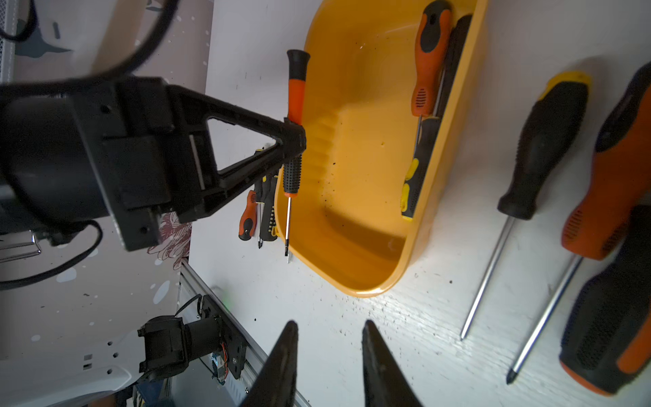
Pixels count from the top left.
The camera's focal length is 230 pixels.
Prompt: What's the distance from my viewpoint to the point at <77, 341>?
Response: 54.5 cm

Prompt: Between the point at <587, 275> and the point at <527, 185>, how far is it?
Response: 6.0 cm

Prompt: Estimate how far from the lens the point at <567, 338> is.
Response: 13.1 cm

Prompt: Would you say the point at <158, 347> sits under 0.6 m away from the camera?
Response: yes

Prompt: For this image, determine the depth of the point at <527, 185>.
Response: 14.8 cm

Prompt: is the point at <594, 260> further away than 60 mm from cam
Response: yes

